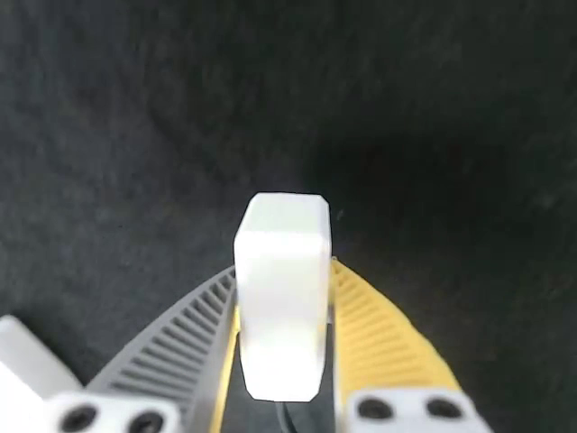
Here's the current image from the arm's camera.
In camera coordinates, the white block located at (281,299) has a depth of 102 millimeters.
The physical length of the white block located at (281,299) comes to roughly 59 millimeters.
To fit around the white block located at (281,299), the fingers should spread 24 millimeters.
